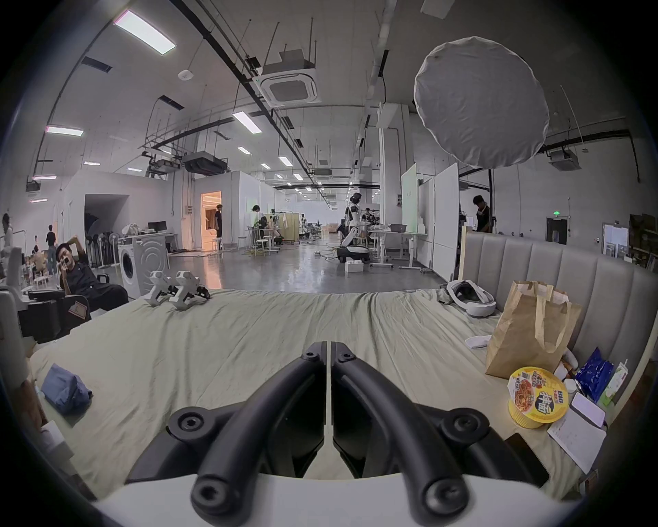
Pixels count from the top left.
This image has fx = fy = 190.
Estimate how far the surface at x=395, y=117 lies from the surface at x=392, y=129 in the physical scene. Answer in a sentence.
My estimate is 1.7 feet.
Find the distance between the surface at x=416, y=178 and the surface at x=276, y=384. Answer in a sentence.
They're about 13.6 feet apart.
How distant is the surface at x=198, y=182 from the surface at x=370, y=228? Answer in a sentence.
I'd say 22.7 feet.
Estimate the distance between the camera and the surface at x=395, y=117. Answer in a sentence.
It's roughly 16.4 feet from the lens.
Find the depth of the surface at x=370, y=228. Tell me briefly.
14.1 feet.
